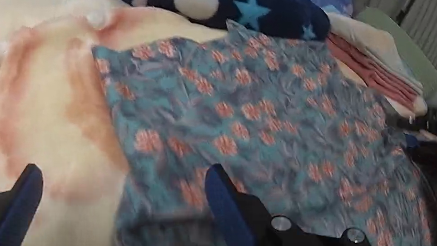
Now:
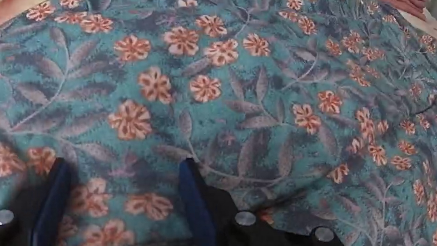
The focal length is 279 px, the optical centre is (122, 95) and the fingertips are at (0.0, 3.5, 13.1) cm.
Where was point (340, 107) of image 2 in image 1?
[332, 174]
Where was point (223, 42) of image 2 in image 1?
[274, 119]
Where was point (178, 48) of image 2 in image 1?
[250, 116]
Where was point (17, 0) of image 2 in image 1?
[115, 34]
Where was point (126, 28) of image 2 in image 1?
[221, 96]
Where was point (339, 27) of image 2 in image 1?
[340, 111]
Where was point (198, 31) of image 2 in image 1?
[260, 108]
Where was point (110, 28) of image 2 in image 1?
[211, 92]
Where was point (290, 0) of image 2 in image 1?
[307, 83]
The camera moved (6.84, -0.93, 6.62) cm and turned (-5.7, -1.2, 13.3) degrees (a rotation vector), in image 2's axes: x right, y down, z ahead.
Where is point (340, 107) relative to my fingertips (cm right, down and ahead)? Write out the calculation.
In image 1: (332, 174)
Lens distortion: too large to triangulate
Depth: about 12.8 cm
Right of the camera: about 12.9 cm
Down from the camera: about 0.7 cm
Offset = (right, down, depth) - fingertips = (12.9, 0.7, 12.8) - (0.0, 3.5, 13.1) = (12.9, -2.8, -0.3) cm
Between the fingers? no
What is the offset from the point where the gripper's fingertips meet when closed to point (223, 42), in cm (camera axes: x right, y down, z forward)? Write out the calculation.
In image 1: (274, 119)
Lens distortion: too large to triangulate
Depth: about 16.1 cm
Right of the camera: about 6.2 cm
Down from the camera: about -3.2 cm
Offset = (right, down, depth) - fingertips = (6.2, -3.2, 16.1) - (0.0, 3.5, 13.1) = (6.2, -6.7, 3.0) cm
Between the fingers? no
